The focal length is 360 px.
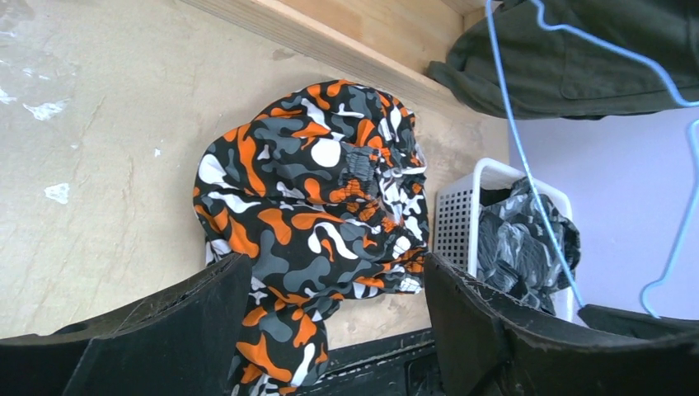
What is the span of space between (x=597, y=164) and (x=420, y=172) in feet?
1.500

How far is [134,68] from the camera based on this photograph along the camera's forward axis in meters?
0.339

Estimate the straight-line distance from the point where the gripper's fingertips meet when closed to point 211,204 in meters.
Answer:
0.204

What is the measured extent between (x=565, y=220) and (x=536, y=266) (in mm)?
118

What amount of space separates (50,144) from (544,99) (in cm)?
55.3

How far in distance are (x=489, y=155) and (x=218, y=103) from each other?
55.4cm

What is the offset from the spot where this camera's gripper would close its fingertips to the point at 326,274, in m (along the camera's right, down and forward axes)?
(-0.017, 0.039, 0.163)

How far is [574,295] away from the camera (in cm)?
71.6

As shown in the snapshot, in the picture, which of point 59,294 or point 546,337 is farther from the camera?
point 59,294

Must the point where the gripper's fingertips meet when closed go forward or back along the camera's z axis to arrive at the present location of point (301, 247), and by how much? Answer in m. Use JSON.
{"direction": "forward", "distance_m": 0.172}

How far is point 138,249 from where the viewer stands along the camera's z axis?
1.080ft

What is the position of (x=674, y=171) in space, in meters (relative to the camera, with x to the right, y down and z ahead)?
(0.553, -0.052, 0.605)

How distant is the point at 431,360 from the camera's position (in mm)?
567

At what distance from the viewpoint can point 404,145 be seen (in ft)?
1.554

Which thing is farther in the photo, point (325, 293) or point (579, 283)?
point (579, 283)

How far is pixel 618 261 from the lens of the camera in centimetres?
66.0

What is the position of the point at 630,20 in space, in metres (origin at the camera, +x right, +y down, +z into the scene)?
(0.317, -0.208, 0.402)

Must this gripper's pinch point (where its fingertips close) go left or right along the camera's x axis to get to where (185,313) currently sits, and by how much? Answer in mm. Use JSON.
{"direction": "left", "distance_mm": 35}

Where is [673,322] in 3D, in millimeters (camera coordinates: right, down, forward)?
(242, 92, 267)

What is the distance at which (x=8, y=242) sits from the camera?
275 mm

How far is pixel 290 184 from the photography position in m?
0.368

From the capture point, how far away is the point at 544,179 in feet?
2.531

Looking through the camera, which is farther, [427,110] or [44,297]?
[427,110]

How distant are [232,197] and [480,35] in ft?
1.596

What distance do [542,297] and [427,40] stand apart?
47.4cm

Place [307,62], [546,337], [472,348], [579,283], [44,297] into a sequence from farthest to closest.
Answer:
[579,283], [307,62], [44,297], [472,348], [546,337]

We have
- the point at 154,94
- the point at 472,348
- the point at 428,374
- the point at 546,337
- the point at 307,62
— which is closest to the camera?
the point at 546,337
